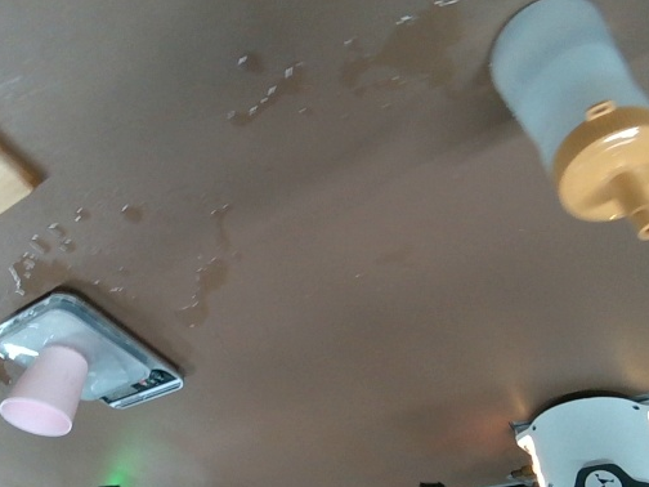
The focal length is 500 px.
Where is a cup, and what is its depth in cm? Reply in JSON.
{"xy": [47, 392], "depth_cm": 53.3}
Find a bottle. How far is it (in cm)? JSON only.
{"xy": [571, 89], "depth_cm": 25.9}
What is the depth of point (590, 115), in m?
0.235
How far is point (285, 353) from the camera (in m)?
0.626
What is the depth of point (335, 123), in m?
0.396
